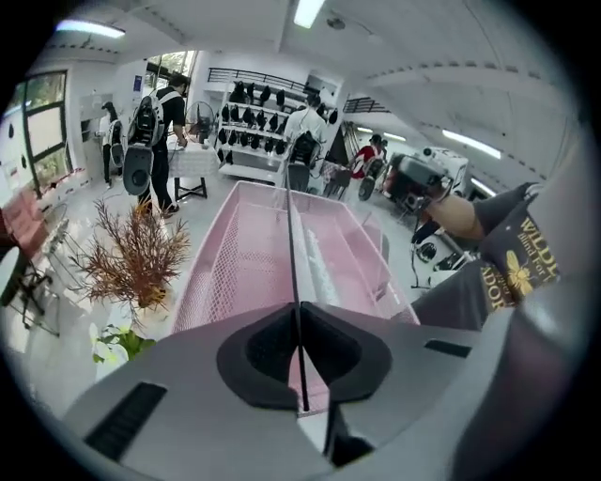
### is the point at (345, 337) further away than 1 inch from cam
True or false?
true

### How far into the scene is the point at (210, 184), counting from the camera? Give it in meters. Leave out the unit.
2.311

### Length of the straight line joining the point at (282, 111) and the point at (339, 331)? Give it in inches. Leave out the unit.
118.7

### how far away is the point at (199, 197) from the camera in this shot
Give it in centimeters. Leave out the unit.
192.5

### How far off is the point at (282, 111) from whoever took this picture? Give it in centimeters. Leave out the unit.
200.9

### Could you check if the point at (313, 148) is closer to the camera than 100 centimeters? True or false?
false

